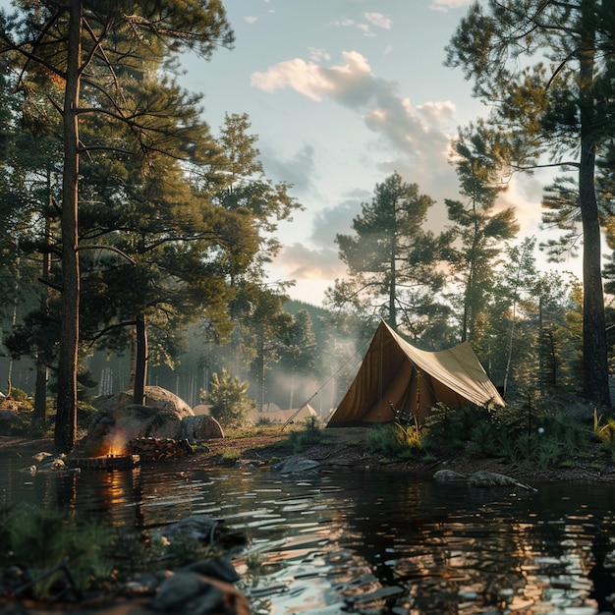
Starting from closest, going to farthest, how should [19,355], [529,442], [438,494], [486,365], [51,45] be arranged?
1. [438,494]
2. [529,442]
3. [51,45]
4. [19,355]
5. [486,365]

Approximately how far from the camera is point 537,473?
11.7m

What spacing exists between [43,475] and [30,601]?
10.0 meters

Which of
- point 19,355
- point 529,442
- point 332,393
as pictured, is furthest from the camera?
point 332,393

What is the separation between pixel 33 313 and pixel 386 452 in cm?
1185

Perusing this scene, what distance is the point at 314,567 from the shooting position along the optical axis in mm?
5090

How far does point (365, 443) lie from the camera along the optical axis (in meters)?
15.6

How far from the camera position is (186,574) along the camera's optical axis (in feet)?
12.4

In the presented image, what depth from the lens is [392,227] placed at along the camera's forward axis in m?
36.0

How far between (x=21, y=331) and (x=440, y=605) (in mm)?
19479

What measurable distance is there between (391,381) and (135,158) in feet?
31.2

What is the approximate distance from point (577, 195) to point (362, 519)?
18.9 metres

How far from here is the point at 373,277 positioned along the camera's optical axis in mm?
38062

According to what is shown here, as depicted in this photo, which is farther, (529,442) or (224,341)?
(224,341)

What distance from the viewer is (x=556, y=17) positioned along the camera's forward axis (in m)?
15.2

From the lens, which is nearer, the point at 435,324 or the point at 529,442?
the point at 529,442

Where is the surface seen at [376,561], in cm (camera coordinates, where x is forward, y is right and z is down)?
(525, 57, 211)

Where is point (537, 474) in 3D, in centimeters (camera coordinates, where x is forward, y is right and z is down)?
(1162, 423, 306)

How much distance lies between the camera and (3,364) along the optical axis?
6350 centimetres

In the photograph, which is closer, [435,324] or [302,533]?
[302,533]

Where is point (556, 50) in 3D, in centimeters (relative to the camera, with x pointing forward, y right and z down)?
(1620, 638, -658)

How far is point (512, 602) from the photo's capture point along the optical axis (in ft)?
13.6

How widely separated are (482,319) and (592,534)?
31794 mm
